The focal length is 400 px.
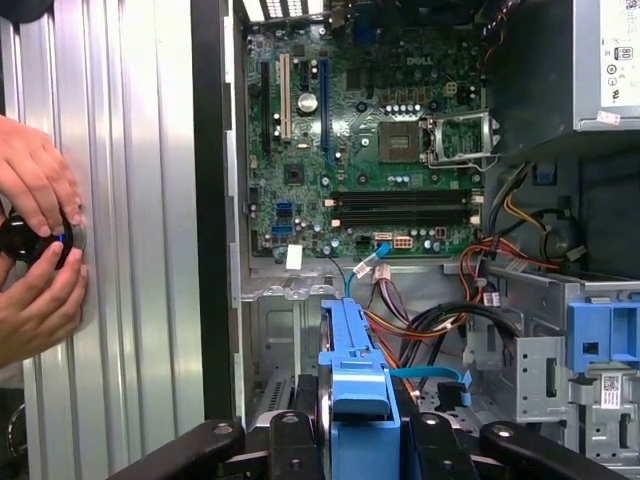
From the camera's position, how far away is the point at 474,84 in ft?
1.34

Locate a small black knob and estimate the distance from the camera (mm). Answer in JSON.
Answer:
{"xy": [35, 241], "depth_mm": 395}

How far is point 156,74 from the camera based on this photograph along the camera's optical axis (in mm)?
435

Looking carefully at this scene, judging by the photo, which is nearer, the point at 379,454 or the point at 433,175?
the point at 379,454

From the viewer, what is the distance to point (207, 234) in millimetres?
263

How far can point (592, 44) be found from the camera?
0.27m

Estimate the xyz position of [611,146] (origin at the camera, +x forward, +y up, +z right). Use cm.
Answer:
(32.8, 8.3, 24.4)

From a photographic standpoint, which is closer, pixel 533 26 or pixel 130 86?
pixel 533 26

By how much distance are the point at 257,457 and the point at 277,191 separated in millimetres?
338

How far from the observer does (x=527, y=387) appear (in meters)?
0.28

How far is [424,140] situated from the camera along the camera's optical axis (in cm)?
41.2

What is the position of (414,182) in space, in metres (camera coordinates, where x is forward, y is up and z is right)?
(0.414, 0.066, 0.099)

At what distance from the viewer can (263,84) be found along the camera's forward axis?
0.41 m

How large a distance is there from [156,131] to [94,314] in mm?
219

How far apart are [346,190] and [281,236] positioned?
0.274ft

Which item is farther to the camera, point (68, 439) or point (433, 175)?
point (68, 439)

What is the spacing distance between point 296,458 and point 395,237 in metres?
0.34

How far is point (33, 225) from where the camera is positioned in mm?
386
